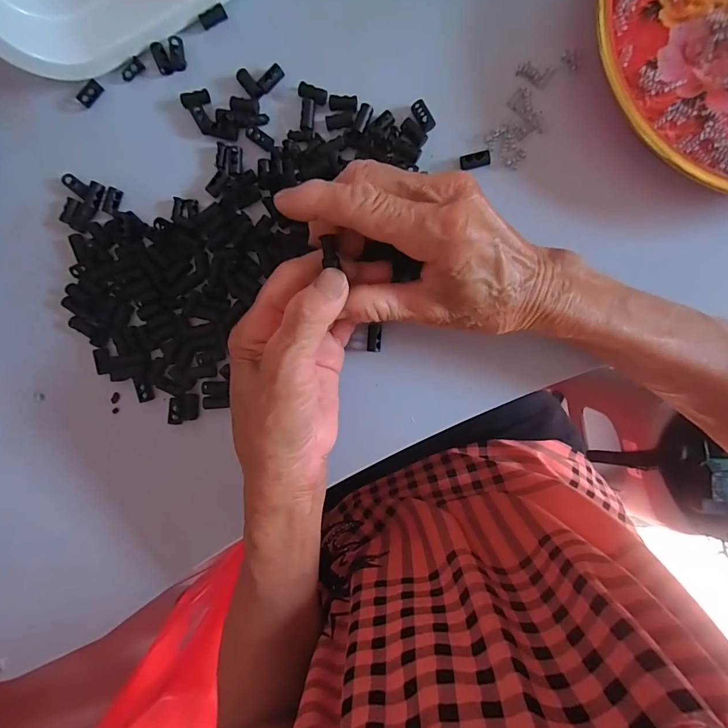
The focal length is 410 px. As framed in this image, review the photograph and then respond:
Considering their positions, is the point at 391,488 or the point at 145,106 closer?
the point at 145,106

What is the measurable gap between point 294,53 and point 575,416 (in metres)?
0.850

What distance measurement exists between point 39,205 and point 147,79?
4.52 inches

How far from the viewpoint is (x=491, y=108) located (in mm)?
259

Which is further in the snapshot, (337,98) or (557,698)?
(337,98)

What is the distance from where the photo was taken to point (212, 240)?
0.272 m

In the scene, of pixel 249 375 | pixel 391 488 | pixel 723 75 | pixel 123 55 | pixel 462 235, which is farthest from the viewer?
pixel 391 488

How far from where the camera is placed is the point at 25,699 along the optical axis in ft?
4.261

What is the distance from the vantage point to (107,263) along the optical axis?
279mm

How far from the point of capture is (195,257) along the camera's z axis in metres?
0.273

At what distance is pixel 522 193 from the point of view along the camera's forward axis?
0.268 metres

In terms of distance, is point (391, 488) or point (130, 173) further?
point (391, 488)

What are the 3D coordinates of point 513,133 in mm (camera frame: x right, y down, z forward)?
(95, -147, 257)

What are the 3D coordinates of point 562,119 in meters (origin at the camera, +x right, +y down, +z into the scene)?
(0.126, -0.155, 0.256)

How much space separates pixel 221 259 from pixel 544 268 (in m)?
0.201

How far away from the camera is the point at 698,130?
0.800ft

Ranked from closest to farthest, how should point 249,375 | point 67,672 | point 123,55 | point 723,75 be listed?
point 249,375 → point 723,75 → point 123,55 → point 67,672

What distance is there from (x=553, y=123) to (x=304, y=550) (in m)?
0.308

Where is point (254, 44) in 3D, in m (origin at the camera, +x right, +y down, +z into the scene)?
(-0.073, -0.212, 0.268)

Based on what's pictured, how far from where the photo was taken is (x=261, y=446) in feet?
0.646

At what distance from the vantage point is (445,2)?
10.12 inches

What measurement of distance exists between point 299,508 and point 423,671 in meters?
0.100

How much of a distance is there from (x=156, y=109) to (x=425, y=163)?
18.8cm
